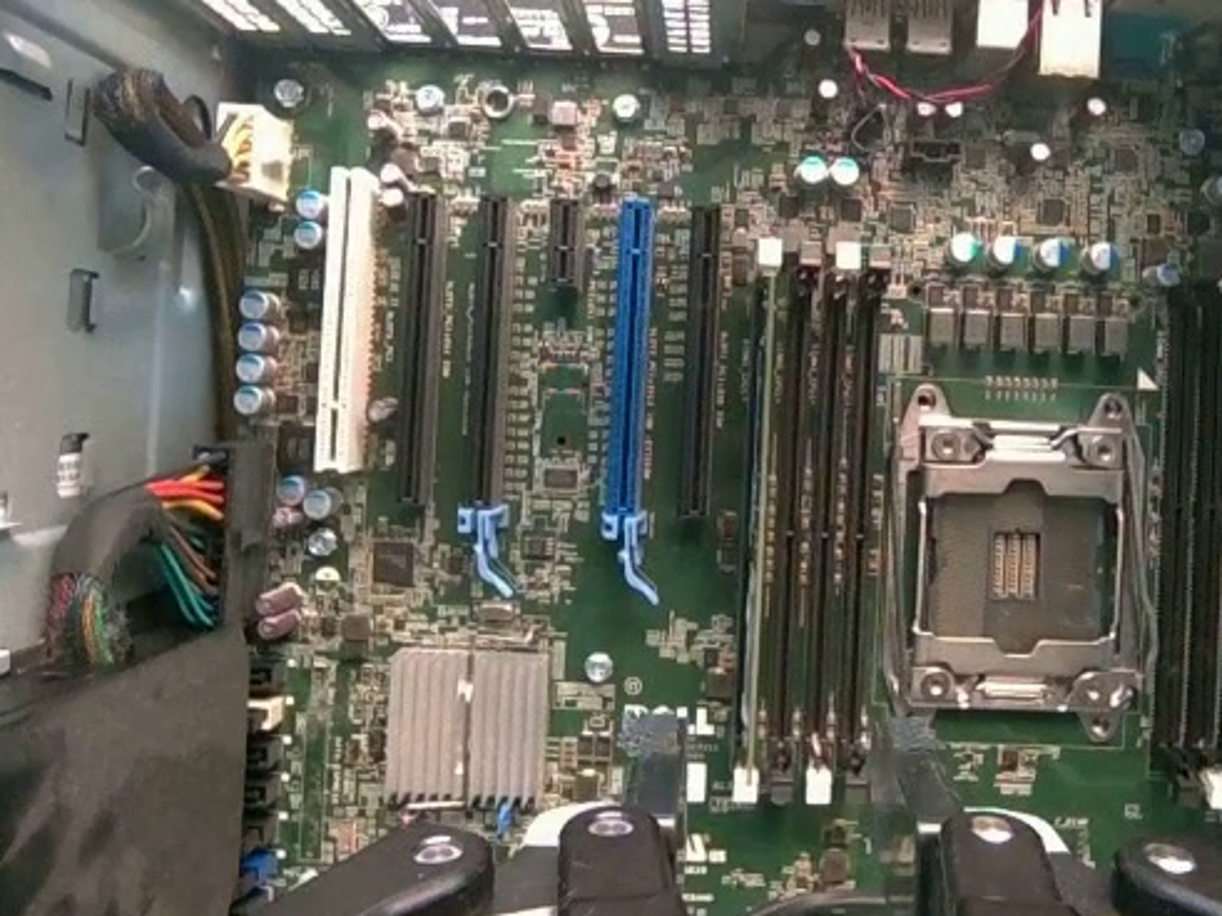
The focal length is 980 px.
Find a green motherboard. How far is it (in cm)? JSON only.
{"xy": [777, 382], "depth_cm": 28.9}
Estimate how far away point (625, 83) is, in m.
0.293
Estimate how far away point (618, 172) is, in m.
0.292
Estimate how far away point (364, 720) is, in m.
0.286
